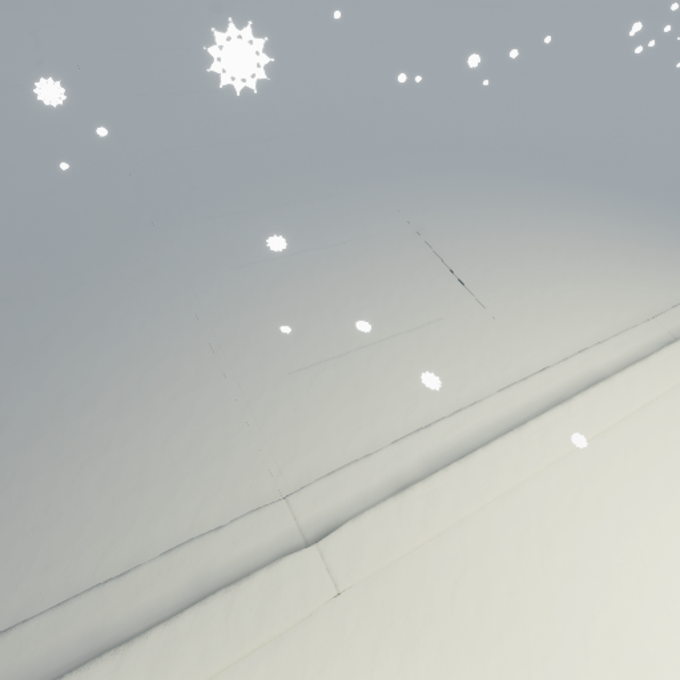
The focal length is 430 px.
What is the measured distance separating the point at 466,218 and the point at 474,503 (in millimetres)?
4028

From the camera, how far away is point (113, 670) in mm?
2157

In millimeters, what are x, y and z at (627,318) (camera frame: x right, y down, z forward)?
(3483, -250, 5427)

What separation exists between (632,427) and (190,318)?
165 inches

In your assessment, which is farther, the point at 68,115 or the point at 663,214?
the point at 663,214

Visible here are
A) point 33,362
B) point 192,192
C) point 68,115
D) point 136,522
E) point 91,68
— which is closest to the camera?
point 136,522

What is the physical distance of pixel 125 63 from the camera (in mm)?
6497

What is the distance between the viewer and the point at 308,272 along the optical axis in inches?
184

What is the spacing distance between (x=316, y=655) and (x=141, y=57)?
819 cm

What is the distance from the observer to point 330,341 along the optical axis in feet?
13.7

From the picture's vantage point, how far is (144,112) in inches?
229

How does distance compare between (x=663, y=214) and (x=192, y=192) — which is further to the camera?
(x=663, y=214)

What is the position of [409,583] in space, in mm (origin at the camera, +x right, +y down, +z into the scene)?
(447, 1606, 2792)

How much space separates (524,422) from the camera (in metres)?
4.02

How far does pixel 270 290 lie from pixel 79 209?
7.48 ft

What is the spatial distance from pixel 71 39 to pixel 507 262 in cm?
744

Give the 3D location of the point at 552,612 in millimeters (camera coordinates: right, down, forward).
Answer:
(1418, 1835, 2900)

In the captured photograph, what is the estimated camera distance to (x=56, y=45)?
6.37 metres

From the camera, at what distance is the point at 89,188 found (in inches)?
185

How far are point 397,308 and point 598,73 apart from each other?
10394 mm

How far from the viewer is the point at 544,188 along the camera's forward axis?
273 inches

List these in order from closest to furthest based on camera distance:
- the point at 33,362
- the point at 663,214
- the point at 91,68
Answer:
the point at 33,362, the point at 91,68, the point at 663,214

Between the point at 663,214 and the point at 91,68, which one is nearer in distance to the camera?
the point at 91,68
